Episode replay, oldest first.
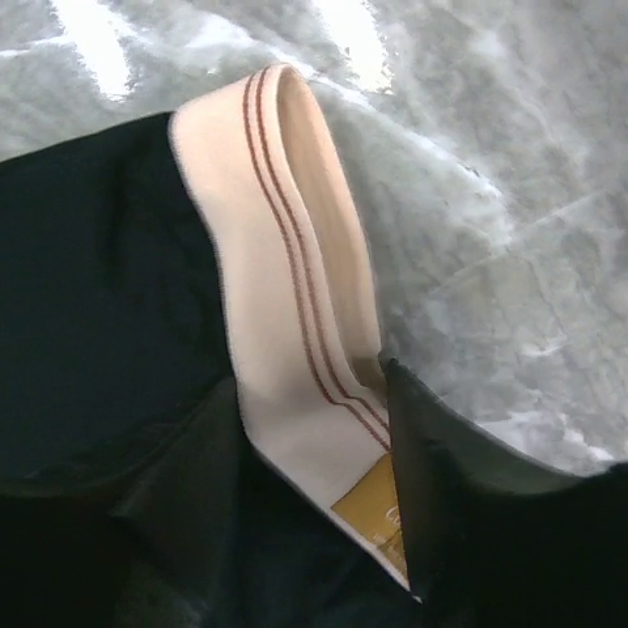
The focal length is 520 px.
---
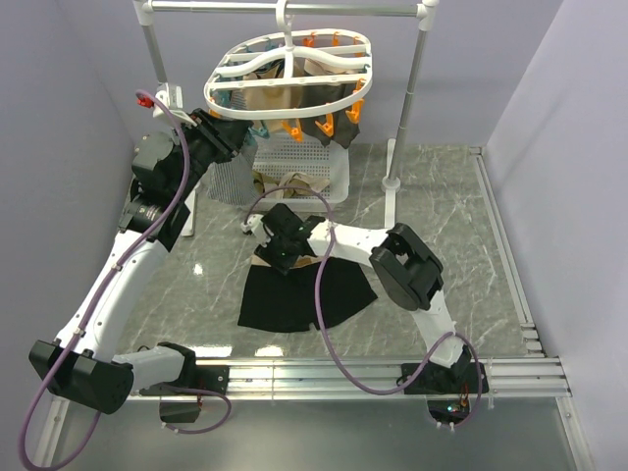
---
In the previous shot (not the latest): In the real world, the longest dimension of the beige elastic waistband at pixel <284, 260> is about 12.7 cm.
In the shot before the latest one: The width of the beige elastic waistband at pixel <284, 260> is 3.9 cm.
